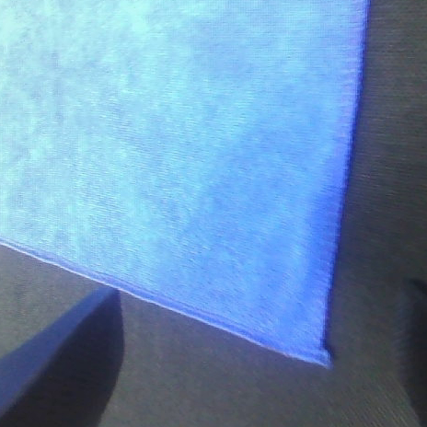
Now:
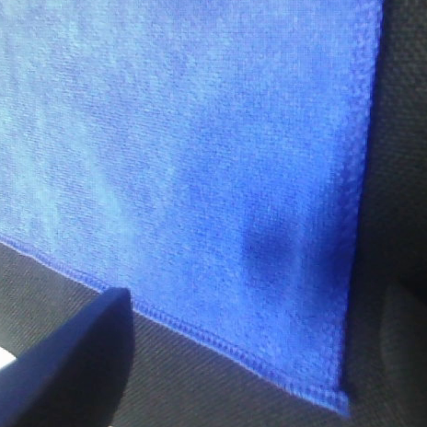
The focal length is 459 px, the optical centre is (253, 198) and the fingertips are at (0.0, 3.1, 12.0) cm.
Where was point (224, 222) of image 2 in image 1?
[239, 226]
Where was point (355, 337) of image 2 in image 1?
[335, 308]
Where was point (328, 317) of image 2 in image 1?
[317, 294]
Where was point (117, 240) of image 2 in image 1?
[141, 245]
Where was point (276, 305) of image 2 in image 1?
[276, 288]
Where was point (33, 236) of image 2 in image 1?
[57, 245]
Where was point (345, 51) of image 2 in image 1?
[335, 109]
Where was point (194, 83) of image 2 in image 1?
[223, 123]
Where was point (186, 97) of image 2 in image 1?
[216, 133]
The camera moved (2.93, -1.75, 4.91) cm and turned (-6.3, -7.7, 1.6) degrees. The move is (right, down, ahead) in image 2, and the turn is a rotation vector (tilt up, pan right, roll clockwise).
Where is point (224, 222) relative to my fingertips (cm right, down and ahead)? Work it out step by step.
Same point in image 1: (239, 226)
Lens distortion: small
Corrected for the turn = (239, 226) rotated by (6.3, 7.7, -1.6) degrees = (301, 175)
Disparity in x = 301 - 224 = 77 px
Pixels from centre = 301 - 253 = 48 px
Depth = (focal length * move right - pixels from centre * move ahead) / disparity = (459 * 2.93 - 48 * 4.91) / 77 = (1344.87 - 235.68) / 77 = 1109.19 / 77 = 14.4 cm
Right of the camera = (x - centre x) * depth / focal length = (224 - 253) * 14.4 / 459 = -0.9 cm
Down from the camera = (y - centre y) * depth / focal length = (222 - 198) * 14.4 / 459 = 0.8 cm
Offset = (right, down, depth) - fingertips = (-0.9, 0.8, 14.4) - (0.0, 3.1, 12.0) = (-0.9, -2.3, 2.4) cm
Would the fingertips close on that exact spot? no
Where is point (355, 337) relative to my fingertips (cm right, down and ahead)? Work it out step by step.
Same point in image 1: (335, 308)
Lens distortion: small
Corrected for the turn = (335, 308) rotated by (6.3, 7.7, -1.6) degrees = (401, 255)
Disparity in y = 255 - 337 = -82 px
Pixels from centre = 255 - 198 = 57 px
Depth = (focal length * move down - pixels from centre * move ahead) / disparity = (459 * (-1.75) - 57 * 4.91) / (-82) = (-803.25 - 279.87) / (-82) = -1083.12 / (-82) = 13.2 cm
Right of the camera = (x - centre x) * depth / focal length = (355 - 253) * 13.2 / 459 = 2.9 cm
Down from the camera = (y - centre y) * depth / focal length = (337 - 198) * 13.2 / 459 = 4.0 cm
Offset = (right, down, depth) - fingertips = (2.9, 4.0, 13.2) - (0.0, 3.1, 12.0) = (2.9, 0.9, 1.2) cm
Would the fingertips close on that exact spot? maybe
